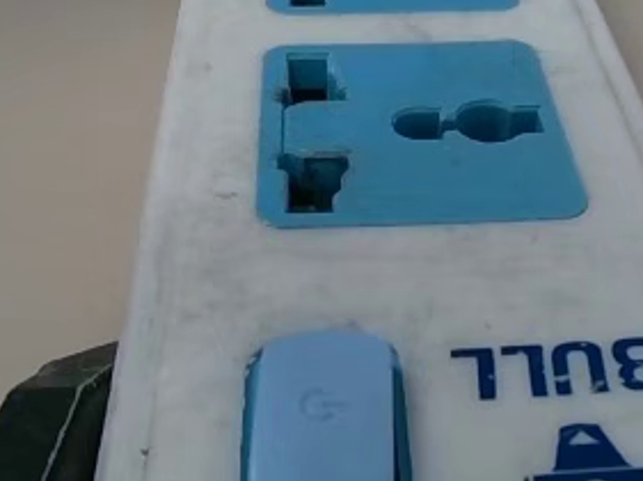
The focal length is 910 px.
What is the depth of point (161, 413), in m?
0.070
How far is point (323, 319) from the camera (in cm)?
7.6
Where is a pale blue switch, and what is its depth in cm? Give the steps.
Location: (321, 463)
Endpoints: (248, 438), (394, 438)
Size in pixels = 394 - 248 = 146 px
Real size ≈ 1.1 cm
Depth = focal length · real size / size in pixels = 910 · 1.1 / 146 = 6.9 cm
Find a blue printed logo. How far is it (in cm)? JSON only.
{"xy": [584, 459], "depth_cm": 6.7}
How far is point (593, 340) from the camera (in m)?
0.074
